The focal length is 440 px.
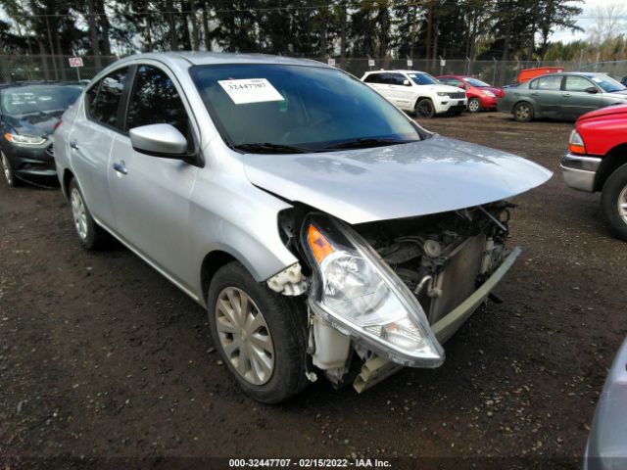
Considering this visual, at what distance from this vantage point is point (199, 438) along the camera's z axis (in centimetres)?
215

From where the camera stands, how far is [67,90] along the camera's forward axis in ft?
25.6

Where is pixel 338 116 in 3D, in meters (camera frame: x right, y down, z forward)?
(0.16, -0.78, 2.90)

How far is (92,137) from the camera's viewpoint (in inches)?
142

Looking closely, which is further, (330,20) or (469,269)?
(330,20)

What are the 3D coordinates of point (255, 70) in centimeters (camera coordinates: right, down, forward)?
(-38, -108, 292)

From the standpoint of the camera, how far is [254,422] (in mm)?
2234

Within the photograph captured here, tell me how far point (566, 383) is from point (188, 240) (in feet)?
7.44

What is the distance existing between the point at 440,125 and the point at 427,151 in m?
12.3

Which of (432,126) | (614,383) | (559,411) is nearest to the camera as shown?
(614,383)

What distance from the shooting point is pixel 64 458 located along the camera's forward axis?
2053 mm

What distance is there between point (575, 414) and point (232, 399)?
5.86 feet

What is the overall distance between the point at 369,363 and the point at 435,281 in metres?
0.50

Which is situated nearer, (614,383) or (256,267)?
(614,383)

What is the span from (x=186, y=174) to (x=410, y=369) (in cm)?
173

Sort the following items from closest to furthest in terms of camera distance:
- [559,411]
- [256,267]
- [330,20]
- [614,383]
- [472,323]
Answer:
[614,383], [256,267], [559,411], [472,323], [330,20]

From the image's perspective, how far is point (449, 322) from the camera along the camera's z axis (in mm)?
2129

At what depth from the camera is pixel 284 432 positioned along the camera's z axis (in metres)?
2.17

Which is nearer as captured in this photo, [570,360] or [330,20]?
[570,360]

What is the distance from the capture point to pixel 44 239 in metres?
4.77

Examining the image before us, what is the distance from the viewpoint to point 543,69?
80.0 feet

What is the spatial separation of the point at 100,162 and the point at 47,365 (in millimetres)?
1538

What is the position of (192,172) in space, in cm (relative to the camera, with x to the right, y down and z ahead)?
(-66, -34, 243)
